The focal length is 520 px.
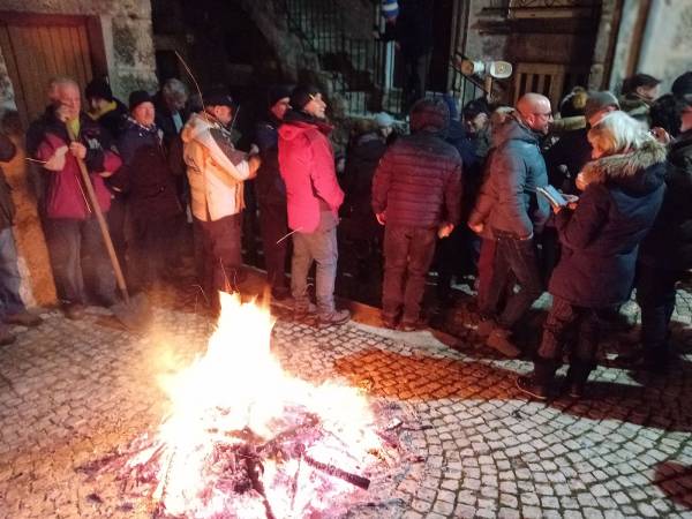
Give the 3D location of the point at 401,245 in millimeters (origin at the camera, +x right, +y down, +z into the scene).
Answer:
(593, -153, 5551)

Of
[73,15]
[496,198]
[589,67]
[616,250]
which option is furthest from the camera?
[589,67]

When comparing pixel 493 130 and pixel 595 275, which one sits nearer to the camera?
pixel 595 275

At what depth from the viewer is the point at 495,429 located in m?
4.27

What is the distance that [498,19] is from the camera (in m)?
11.4

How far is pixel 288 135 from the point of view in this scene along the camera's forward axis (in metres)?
5.23

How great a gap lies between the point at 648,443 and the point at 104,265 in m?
5.82

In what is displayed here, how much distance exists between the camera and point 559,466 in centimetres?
388

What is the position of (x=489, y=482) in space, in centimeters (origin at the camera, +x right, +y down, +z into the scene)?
(102, 158, 371)

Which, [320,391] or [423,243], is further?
[423,243]

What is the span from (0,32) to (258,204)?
333 cm

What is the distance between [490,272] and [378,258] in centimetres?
217

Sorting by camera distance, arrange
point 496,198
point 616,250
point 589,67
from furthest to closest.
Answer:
point 589,67
point 496,198
point 616,250

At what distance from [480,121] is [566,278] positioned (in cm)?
315

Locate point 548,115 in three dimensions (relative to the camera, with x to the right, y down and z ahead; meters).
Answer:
(1.92, -1.36, 4.96)

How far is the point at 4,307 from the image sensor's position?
5.71 meters

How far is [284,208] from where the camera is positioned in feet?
20.2

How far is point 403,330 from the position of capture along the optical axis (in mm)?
5832

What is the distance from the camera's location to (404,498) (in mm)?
3555

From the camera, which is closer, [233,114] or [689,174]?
[689,174]

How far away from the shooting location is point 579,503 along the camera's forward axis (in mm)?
3547

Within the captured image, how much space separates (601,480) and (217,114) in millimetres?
4594

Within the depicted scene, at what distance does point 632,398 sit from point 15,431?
5245 millimetres
